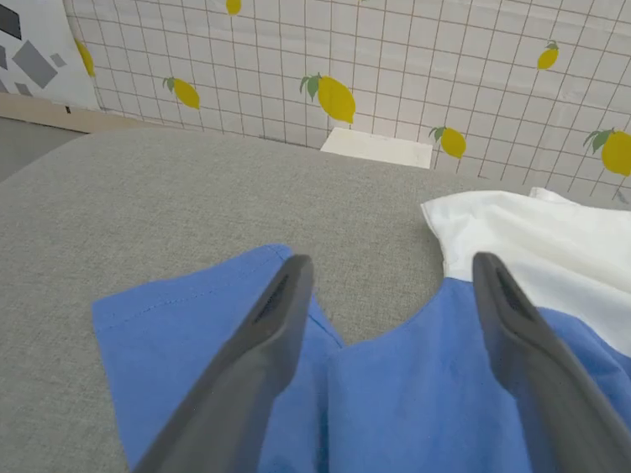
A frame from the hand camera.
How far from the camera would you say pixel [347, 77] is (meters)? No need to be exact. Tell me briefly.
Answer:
The distance between the lens and pixel [347, 77] is 0.83 m.
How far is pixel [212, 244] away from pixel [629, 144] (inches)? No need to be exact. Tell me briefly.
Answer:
Taking depth into account, pixel [212, 244] and pixel [629, 144] are 33 in apart.
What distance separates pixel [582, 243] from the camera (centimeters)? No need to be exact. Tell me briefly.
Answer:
The distance from the camera to pixel [582, 243] is 24 cm.
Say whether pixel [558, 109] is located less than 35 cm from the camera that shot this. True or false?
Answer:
false
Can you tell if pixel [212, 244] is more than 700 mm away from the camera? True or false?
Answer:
false
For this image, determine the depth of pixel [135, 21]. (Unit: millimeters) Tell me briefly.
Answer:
The distance between the lens and pixel [135, 21] is 892 mm.
